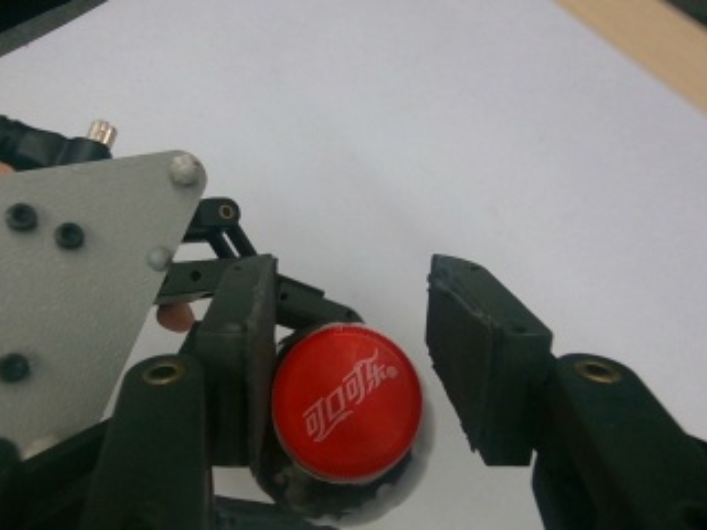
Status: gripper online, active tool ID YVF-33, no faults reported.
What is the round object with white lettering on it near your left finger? It is the screw cap on top of a cola bottle, seen from above.
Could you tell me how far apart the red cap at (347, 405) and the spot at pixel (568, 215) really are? About 11.5 in.
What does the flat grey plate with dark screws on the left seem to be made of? It seems to be made of metal.
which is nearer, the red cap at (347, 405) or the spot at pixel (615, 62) The red cap at (347, 405), I think.
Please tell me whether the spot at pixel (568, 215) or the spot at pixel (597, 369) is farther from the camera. The spot at pixel (568, 215) is farther.
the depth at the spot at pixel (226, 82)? Roughly 14.1 in.
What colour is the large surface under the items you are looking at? It is white, with a slightly greyish-lilac tint in this light.
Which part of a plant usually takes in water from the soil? The roots usually take in water from the soil.
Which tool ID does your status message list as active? The active tool ID is YVF-33.
